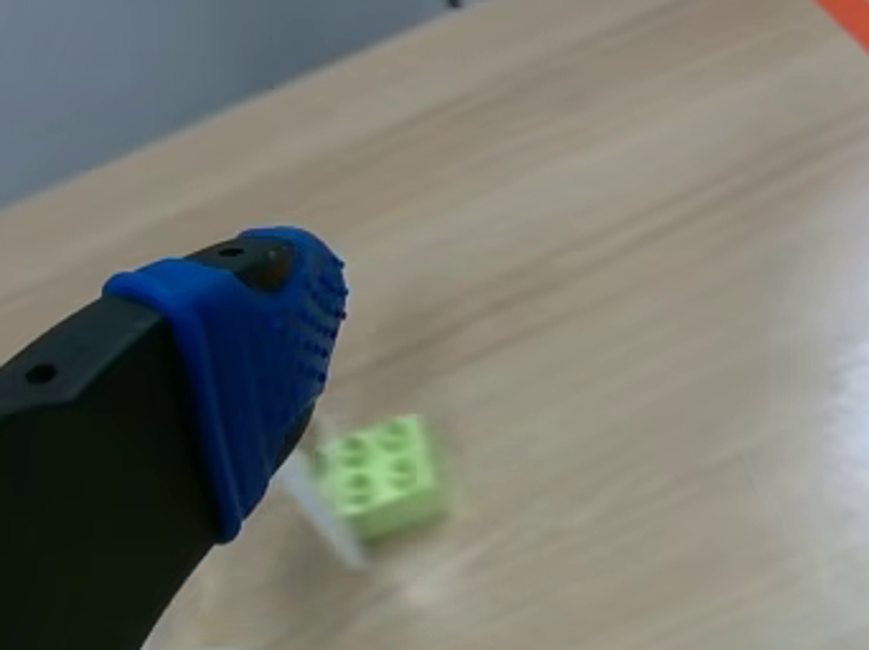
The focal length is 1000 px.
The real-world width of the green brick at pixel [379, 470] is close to 3.8 cm.
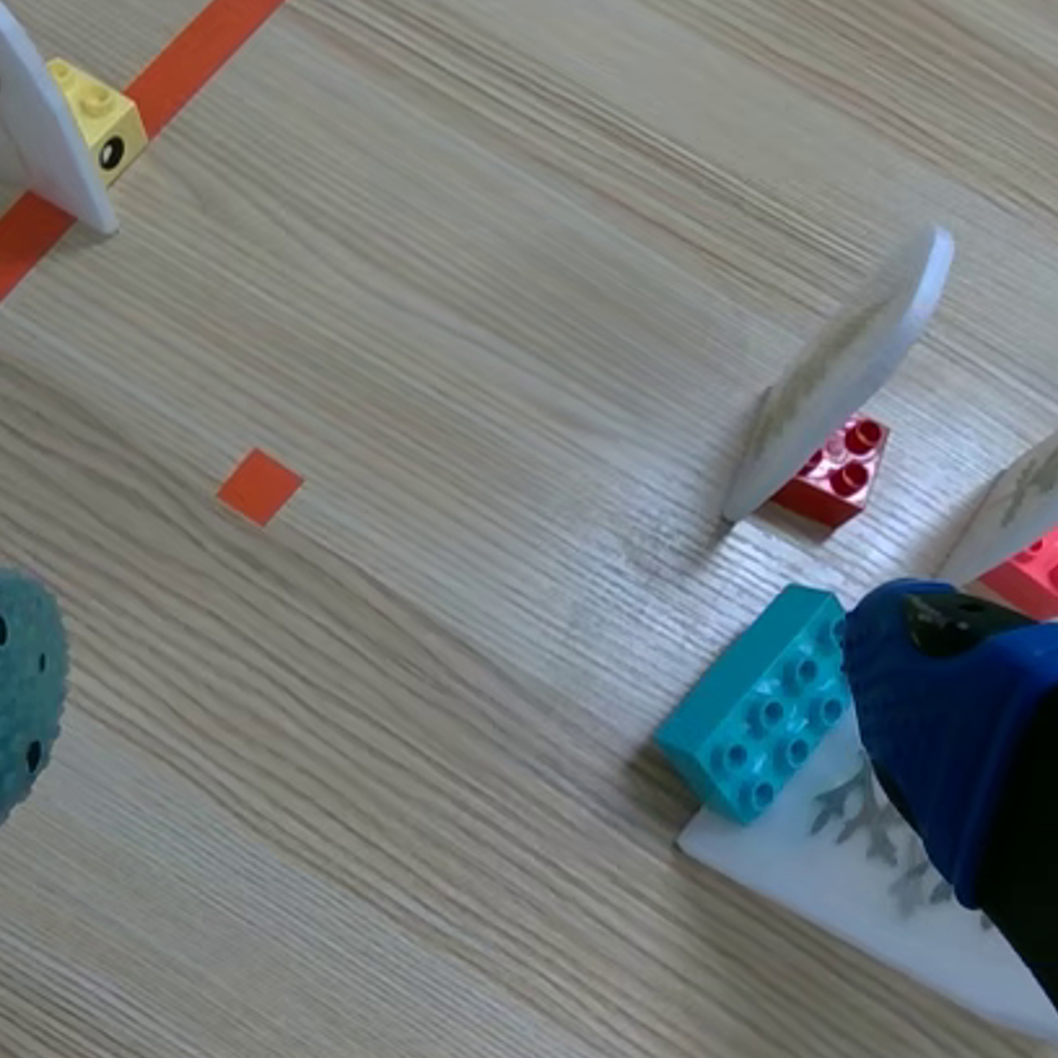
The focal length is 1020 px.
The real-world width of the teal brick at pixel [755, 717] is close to 3.7 cm.
